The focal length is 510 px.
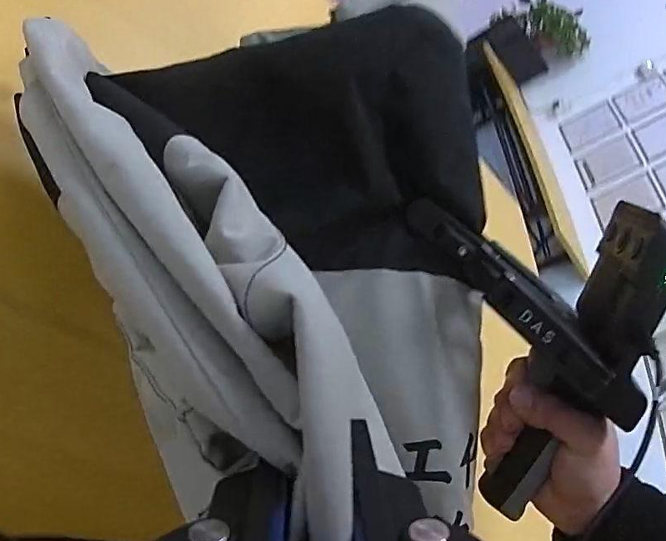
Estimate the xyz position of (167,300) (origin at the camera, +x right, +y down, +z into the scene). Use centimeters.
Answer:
(-3.9, 0.7, 11.7)

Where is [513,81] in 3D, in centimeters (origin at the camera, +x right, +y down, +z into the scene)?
(98.9, -104.4, 254.3)

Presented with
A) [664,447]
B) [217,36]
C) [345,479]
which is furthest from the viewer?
[664,447]

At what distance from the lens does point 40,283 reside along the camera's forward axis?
0.929ft

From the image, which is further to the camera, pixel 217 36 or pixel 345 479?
pixel 217 36

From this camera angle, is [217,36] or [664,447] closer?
[217,36]

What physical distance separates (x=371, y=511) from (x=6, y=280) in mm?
277

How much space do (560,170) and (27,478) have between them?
2.34 m

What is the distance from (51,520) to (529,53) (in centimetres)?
296.3

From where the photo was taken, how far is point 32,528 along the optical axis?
0.22 meters

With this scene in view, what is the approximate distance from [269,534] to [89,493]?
0.23 m

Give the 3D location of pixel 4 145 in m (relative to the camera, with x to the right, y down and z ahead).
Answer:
(-0.227, -0.091, 0.294)

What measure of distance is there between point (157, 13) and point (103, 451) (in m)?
0.45

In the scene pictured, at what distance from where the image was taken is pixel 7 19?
1.078 feet

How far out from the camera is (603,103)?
2125 millimetres

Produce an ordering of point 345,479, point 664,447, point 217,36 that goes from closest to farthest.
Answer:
point 345,479
point 217,36
point 664,447

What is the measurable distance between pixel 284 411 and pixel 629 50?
2.79 metres

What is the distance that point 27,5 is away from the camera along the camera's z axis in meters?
0.35

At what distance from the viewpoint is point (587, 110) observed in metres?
2.18

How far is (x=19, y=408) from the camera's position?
242mm

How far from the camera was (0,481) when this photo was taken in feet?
0.70

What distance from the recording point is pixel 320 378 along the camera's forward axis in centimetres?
10.0
